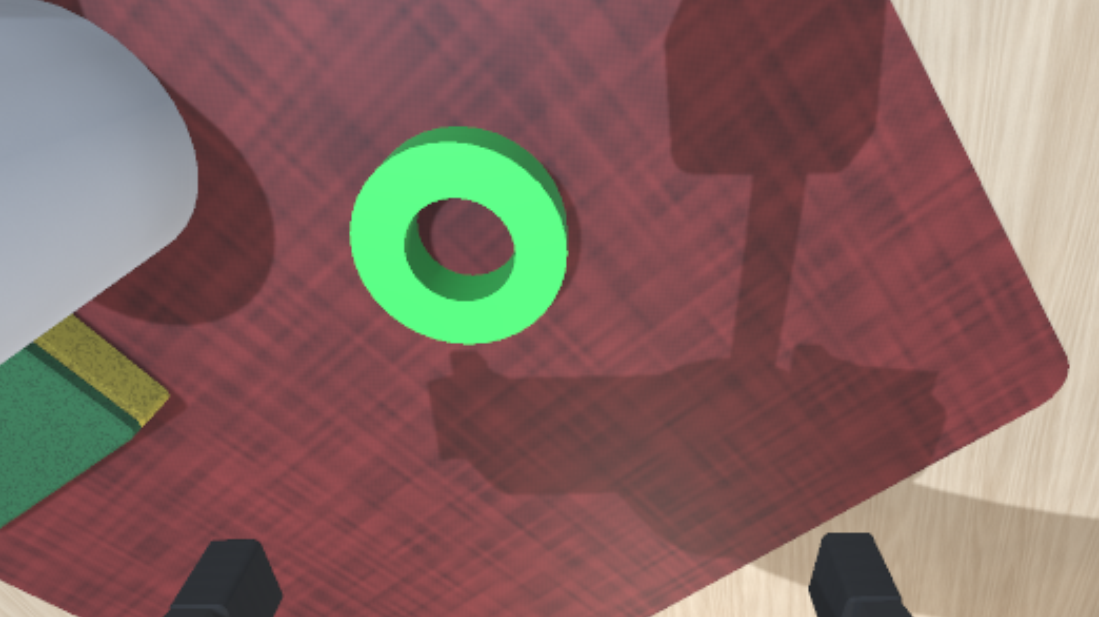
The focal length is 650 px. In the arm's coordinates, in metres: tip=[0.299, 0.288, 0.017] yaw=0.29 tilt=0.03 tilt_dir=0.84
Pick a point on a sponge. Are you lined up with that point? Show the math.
Sponge: at (28, 432)
Going straight down, the gripper lands at: (555, 300)
Offset right in the image ≈ -0.171 m
Offset up in the image ≈ -0.032 m
Image right, in the arm's axes = (cos(yaw), sin(yaw)) = (cos(0.29), sin(0.29)) = (0.958, 0.286)
Image up, in the arm's axes = (-sin(yaw), cos(yaw)) = (-0.286, 0.958)
Move = offset right * image right + offset up * image up = -0.171 * (0.958, 0.286) + (-0.032) * (-0.286, 0.958) = (-0.155, -0.080) m
Target = tip + move = (0.299, 0.288) + (-0.155, -0.080) = (0.144, 0.208) m
Length of the move = sqrt((-0.155)^2 + (-0.080)^2) = 0.174 m
Lined up (within 0.02 m)? 0.174 >= 0.02, so no
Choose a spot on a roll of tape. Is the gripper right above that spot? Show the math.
Roll of tape: at (434, 285)
Going straight down, the gripper lands at: (555, 300)
Offset right in the image ≈ -0.036 m
Offset up in the image ≈ 0.013 m
Image right, in the arm's axes = (cos(yaw), sin(yaw)) = (cos(0.29), sin(0.29)) = (0.958, 0.286)
Image up, in the arm's axes = (-sin(yaw), cos(yaw)) = (-0.286, 0.958)
Move = offset right * image right + offset up * image up = -0.036 * (0.958, 0.286) + 0.013 * (-0.286, 0.958) = (-0.038, 0.002) m
Target = tip + move = (0.299, 0.288) + (-0.038, 0.002) = (0.261, 0.290) m
Length of the move = sqrt((-0.038)^2 + 0.002^2) = 0.038 m
Lined up (within 0.02 m)? 0.038 >= 0.02, so no
